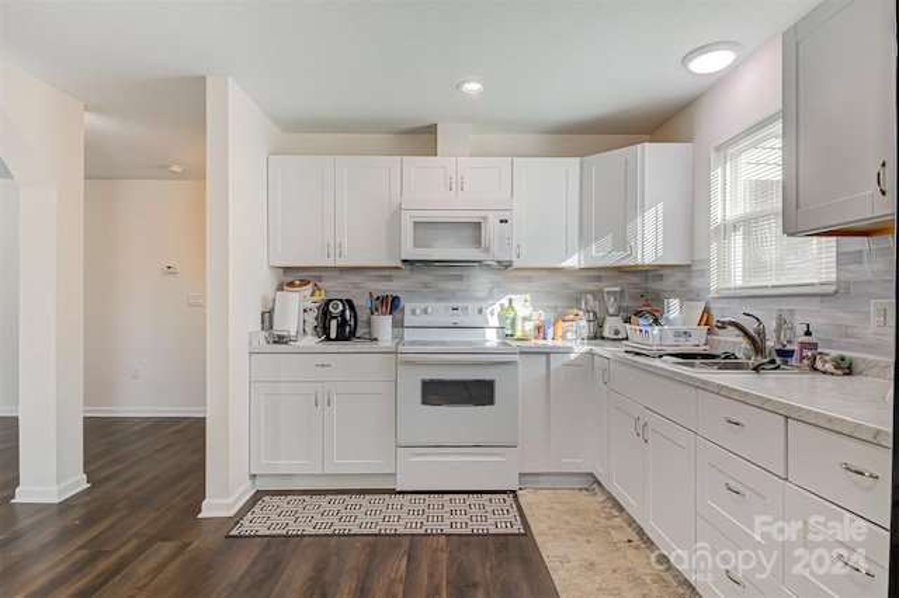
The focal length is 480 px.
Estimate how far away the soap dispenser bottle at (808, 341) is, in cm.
199.4
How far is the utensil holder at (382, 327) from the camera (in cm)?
338.5
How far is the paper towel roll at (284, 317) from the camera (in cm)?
322.9
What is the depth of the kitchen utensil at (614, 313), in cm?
351.2
